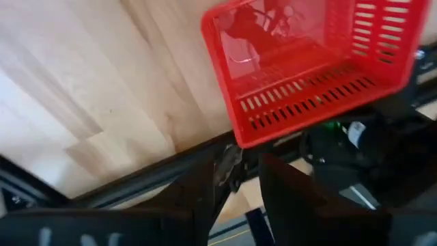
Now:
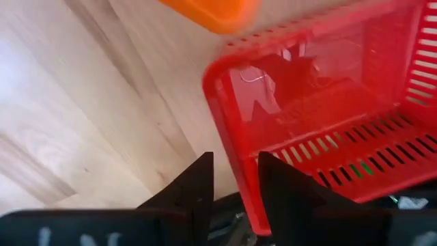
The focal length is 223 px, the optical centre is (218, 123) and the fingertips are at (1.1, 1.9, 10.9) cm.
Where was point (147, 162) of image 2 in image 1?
[158, 106]
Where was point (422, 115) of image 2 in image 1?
[362, 63]
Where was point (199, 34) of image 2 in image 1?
out of view
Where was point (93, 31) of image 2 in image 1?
out of view
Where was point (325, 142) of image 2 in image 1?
[292, 86]
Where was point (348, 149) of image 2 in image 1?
[308, 90]
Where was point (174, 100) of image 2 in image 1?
[178, 53]
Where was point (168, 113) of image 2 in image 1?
[173, 63]
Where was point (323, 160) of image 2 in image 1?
[290, 99]
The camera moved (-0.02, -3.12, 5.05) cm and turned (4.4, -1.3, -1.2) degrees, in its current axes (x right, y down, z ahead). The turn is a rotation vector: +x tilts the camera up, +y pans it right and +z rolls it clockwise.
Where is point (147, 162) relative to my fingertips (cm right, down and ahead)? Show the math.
Same point in image 1: (158, 106)
Lens distortion: small
With the camera's turn undone = (158, 106) rotated by (-4.4, 1.3, 1.2) degrees = (164, 122)
Disparity in y = 122 − 162 = -40 px
Pixels from centre = 122 − 123 = -1 px
Depth = (focal length × move down − pixels from centre × move ahead) / disparity = (223 × (-3.12) − (-1) × 5.05) / (-40) = (-695.76 − (-5.05)) / (-40) = -690.71 / (-40) = 17.3 cm
Right of the camera = (x − centre x) × depth / focal length = (147 − 218) × 17.3 / 223 = -5.5 cm
Down from the camera = (y − centre y) × depth / focal length = (162 − 123) × 17.3 / 223 = 3.0 cm
From the fingertips = (right, down, depth) − fingertips = (-5.5, 3.0, 17.3) − (1.1, 1.9, 10.9) = (-6.6, 1.1, 6.4) cm
Between the fingers? no
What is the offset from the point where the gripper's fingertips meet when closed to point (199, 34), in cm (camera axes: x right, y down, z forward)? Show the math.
Same point in image 1: out of view, so can't triangulate
Estimated depth ≈ 12.4 cm
Right of the camera = (x − centre x) × depth / focal length = (199 − 218) × 12.4 / 223 = -1.1 cm
Down from the camera = (y − centre y) × depth / focal length = (34 − 123) × 12.4 / 223 = -4.9 cm
From the fingertips = (right, down, depth) − fingertips = (-1.1, -4.9, 12.4) − (1.1, 1.9, 10.9) = (-2.2, -6.8, 1.5) cm
Between the fingers? no
